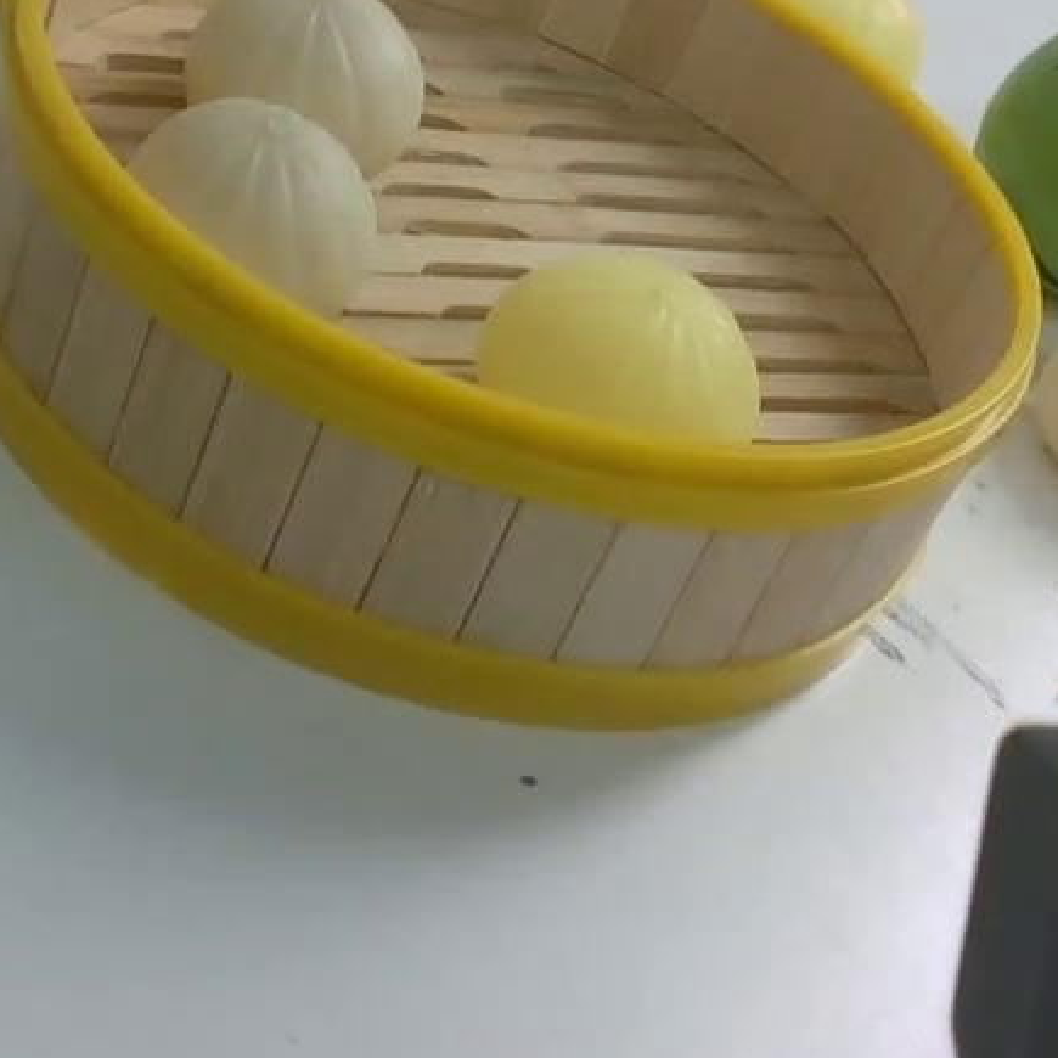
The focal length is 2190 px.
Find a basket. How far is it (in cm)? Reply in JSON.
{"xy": [460, 421], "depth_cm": 36.3}
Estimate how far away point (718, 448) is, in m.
0.370
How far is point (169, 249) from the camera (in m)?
0.375
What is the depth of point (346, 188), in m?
0.418
